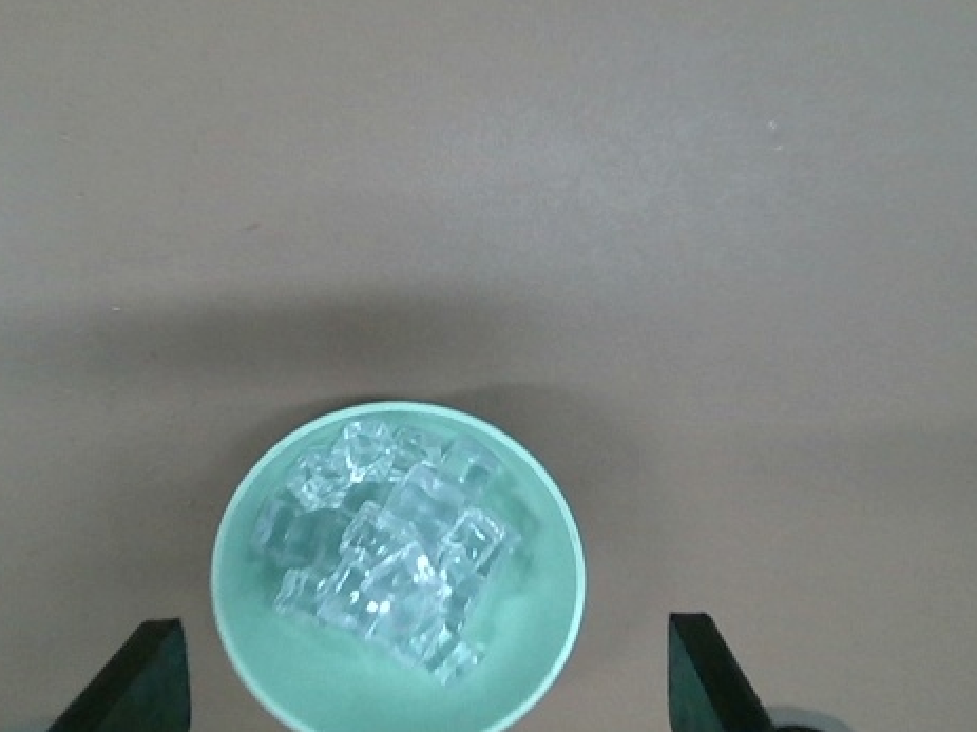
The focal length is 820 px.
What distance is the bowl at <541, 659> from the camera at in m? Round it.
0.31 m
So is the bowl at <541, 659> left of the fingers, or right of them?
right
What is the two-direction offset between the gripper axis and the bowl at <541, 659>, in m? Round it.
0.03 m to the right and 0.08 m down
